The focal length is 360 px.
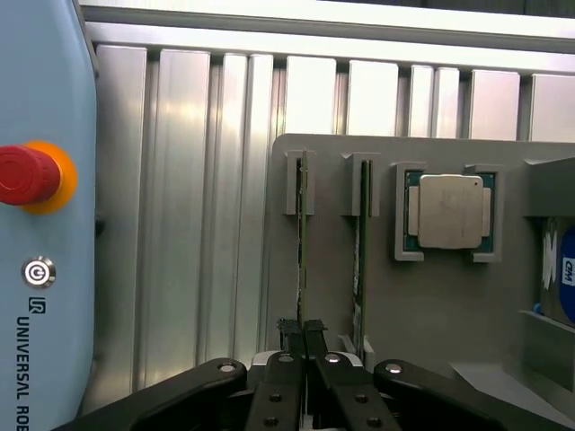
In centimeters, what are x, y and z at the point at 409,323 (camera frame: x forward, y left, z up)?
(21.9, -7.6, -6.5)

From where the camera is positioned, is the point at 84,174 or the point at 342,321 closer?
the point at 84,174

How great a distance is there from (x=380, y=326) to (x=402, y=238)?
5.7 cm

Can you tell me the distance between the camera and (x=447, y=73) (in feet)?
0.741

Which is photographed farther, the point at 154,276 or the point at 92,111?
the point at 154,276

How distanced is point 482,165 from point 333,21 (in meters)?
0.129

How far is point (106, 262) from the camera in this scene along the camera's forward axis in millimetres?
222

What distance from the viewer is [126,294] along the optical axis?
0.731 ft

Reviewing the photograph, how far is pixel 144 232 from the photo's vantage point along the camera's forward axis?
0.735 feet

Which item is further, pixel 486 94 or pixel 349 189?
pixel 486 94

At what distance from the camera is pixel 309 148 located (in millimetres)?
217

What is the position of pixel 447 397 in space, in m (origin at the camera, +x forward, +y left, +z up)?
(0.085, -0.039, -0.043)

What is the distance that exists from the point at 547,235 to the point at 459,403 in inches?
6.95

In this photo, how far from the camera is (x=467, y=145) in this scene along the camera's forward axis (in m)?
0.220

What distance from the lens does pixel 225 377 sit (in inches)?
3.75

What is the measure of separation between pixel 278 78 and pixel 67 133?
0.126 meters

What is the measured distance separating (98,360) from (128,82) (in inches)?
6.97

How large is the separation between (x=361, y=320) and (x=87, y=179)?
0.167 m

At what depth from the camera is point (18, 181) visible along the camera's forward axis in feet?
0.535

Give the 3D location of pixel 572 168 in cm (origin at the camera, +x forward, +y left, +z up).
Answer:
(18.7, -15.3, 2.8)

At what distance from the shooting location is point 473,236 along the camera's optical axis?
205mm
